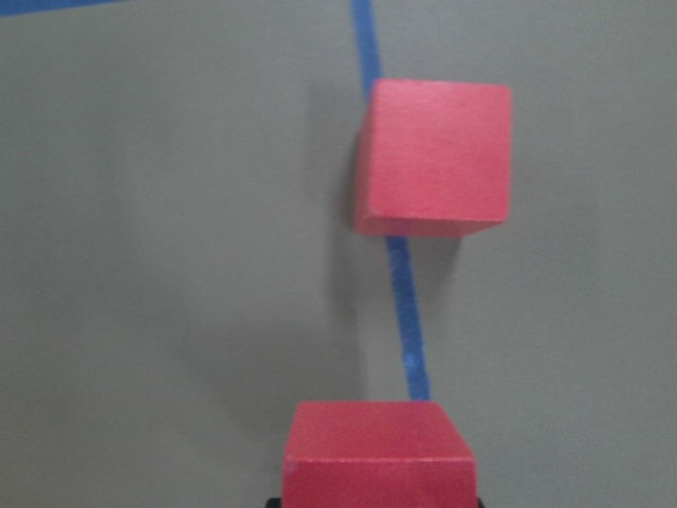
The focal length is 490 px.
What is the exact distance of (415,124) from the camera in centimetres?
17.6

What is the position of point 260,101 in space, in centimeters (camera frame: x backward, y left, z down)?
(-22.4, 3.5, -7.1)

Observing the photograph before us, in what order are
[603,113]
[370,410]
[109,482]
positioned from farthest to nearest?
1. [603,113]
2. [109,482]
3. [370,410]

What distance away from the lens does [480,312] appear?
222 mm

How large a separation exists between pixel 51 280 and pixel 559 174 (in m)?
0.233

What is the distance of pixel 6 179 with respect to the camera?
8.47 inches

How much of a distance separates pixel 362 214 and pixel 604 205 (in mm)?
120

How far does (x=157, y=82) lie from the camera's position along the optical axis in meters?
0.222

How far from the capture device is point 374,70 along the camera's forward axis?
0.746 feet

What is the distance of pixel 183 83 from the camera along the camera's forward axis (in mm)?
222

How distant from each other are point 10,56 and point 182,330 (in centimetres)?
14.6

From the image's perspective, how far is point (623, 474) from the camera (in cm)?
21.9

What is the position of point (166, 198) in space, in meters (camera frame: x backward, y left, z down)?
(-0.218, 0.076, -0.026)

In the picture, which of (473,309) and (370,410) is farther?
(473,309)

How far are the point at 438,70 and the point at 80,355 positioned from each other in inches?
8.05

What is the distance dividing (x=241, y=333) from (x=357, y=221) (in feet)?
0.231

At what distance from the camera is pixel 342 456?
0.123 metres

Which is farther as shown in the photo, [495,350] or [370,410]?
[495,350]

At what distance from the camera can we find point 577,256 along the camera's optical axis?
0.226m

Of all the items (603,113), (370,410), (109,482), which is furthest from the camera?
(603,113)

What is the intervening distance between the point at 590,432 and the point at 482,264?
0.293ft

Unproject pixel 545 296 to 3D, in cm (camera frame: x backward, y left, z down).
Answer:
(-22.4, -9.4, 1.9)
